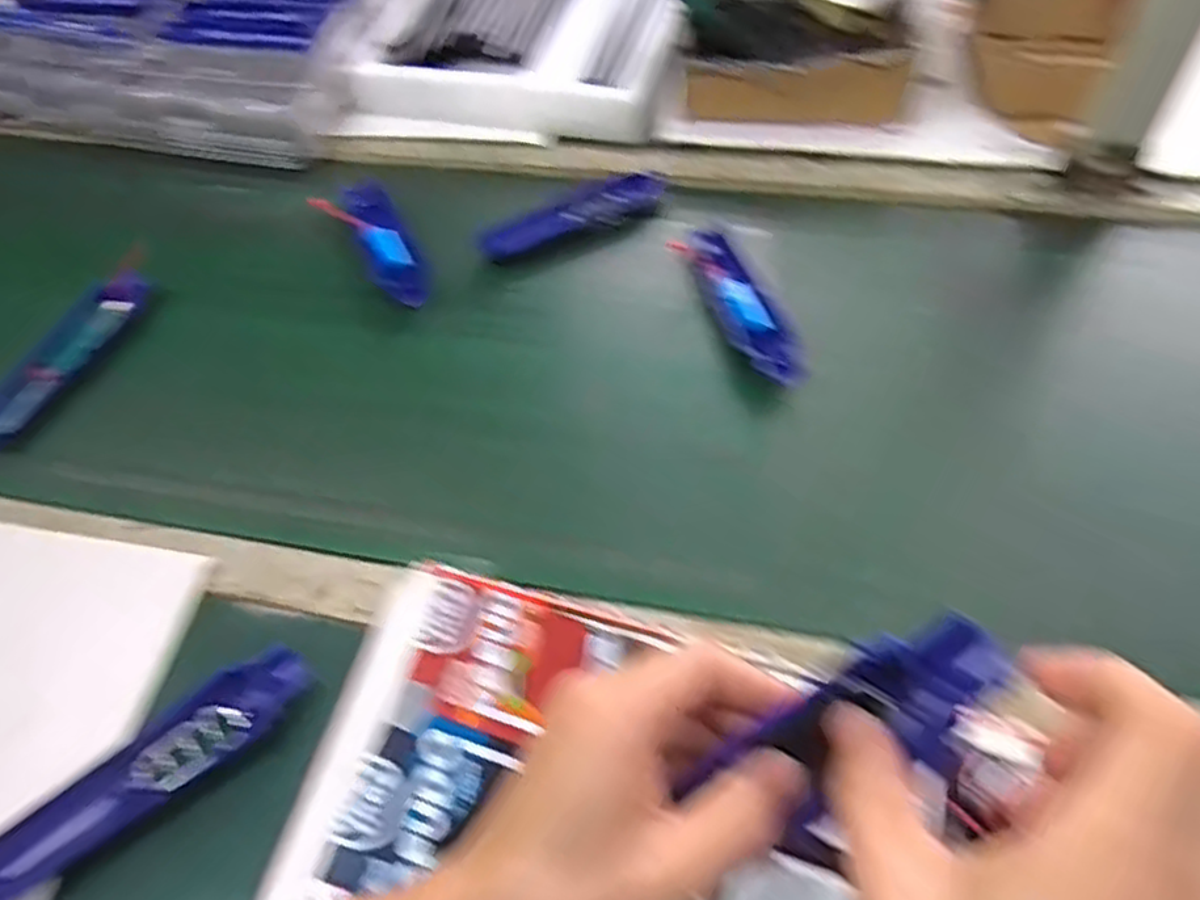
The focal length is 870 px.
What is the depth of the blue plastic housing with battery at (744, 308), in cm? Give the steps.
Edges: (691, 232), (792, 386)
Actual size ~ 13.5 cm
Size in pixels = sqrt((792 - 691)**2 + (386 - 232)**2) = 184 px
Distance = focal length * actual size / size in pixels = 870 * 13.5 / 184 = 63.8 cm
